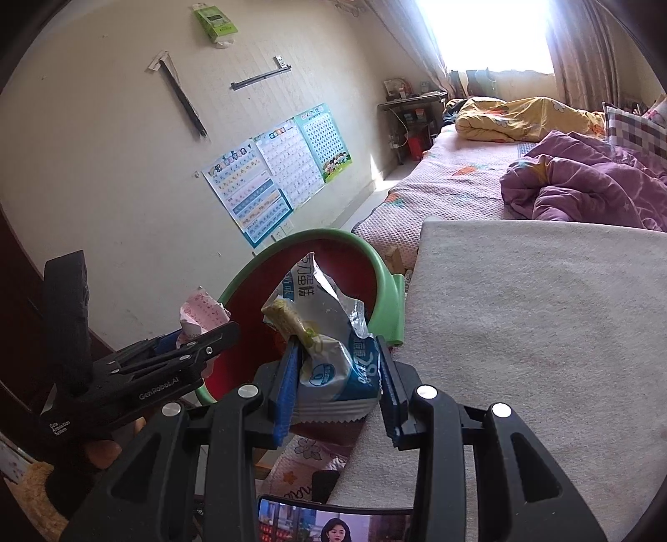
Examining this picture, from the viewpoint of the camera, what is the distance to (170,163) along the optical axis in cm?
101.5

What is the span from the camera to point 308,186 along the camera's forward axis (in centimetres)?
175.8

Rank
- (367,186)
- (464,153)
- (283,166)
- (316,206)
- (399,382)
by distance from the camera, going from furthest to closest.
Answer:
(367,186), (316,206), (283,166), (464,153), (399,382)

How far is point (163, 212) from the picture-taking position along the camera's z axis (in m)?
1.060

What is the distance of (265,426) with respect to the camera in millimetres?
64

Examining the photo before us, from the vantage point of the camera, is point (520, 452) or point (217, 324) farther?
point (217, 324)

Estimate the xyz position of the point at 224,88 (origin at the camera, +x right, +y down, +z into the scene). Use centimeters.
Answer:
(-65.3, -114.1, 108.9)

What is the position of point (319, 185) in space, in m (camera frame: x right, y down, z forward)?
(-0.113, -0.716, 1.832)

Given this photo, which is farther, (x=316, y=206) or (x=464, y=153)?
(x=316, y=206)

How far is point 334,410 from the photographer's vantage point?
94mm

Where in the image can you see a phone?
[334,521]

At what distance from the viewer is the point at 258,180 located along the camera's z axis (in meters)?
1.449

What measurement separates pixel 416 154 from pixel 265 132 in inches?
67.99

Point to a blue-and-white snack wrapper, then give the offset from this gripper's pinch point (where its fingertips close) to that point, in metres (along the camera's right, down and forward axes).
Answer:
(329, 367), offset (-0.003, -0.002, -0.030)

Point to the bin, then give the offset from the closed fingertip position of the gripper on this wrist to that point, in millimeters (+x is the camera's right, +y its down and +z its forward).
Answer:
(388, 300), offset (44, -20, 81)

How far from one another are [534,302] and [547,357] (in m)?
0.062

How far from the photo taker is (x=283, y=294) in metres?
0.125

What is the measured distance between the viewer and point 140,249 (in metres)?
1.003

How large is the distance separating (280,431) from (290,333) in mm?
52

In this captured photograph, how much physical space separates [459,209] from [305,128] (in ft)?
4.274
